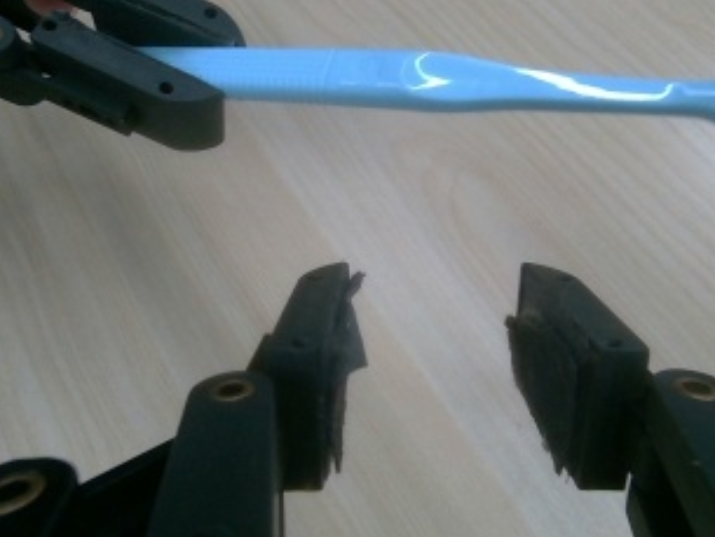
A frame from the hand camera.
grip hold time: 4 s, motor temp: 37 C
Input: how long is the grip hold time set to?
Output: The grip hold time is 4 s.
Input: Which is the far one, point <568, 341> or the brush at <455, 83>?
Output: the brush at <455, 83>
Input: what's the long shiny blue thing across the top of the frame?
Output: It looks like the handle of a toothbrush.
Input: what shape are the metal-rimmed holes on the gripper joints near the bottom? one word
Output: Round
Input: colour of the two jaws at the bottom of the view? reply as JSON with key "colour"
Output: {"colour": "black"}
